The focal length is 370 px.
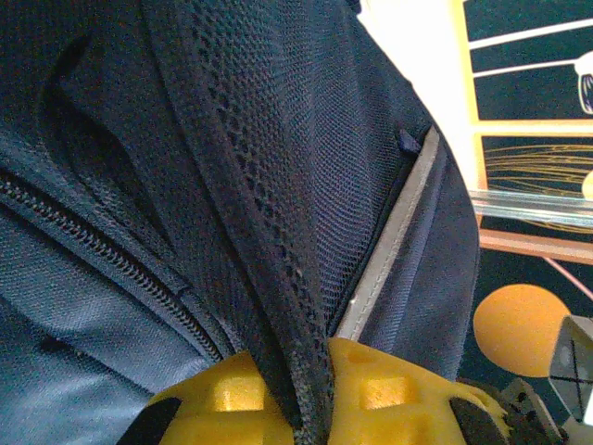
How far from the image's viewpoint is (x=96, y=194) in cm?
9.4

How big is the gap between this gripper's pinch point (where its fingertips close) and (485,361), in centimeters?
77.4

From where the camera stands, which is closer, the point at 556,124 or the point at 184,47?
the point at 184,47

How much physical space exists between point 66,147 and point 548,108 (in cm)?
63.7

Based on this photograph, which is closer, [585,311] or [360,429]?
[360,429]

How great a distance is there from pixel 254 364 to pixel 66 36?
83 millimetres

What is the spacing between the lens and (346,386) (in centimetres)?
6.8

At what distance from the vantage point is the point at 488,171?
73.7cm

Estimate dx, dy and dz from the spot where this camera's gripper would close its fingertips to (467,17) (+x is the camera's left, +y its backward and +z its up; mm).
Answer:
(-209, -348, 287)

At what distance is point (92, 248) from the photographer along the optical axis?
0.101m

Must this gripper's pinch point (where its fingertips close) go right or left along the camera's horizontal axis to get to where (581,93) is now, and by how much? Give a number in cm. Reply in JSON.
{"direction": "right", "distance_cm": 38.6}

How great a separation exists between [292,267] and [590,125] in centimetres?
65.8

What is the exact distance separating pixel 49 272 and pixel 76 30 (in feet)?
0.219

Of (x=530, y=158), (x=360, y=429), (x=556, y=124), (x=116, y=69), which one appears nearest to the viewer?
(x=360, y=429)

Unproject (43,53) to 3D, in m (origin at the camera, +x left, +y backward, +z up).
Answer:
(0.056, -0.081, 0.038)

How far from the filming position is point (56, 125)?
0.087 meters

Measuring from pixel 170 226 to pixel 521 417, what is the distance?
0.720 feet

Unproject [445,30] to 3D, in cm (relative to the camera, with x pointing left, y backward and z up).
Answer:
(-19.4, -46.7, 25.0)

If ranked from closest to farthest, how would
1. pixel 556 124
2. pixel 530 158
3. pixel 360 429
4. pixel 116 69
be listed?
pixel 360 429, pixel 116 69, pixel 556 124, pixel 530 158

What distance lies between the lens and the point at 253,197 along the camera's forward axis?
71 mm

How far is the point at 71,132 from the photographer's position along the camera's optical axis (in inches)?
3.48

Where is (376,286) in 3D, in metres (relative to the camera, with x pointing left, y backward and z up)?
(-0.028, -0.127, -0.022)

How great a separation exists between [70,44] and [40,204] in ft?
0.136

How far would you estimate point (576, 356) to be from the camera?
0.595ft

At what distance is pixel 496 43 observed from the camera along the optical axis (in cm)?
46.2

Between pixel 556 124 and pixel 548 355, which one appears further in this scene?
pixel 548 355

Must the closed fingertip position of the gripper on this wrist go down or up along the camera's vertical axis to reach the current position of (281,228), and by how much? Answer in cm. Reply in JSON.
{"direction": "up", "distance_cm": 3.3}
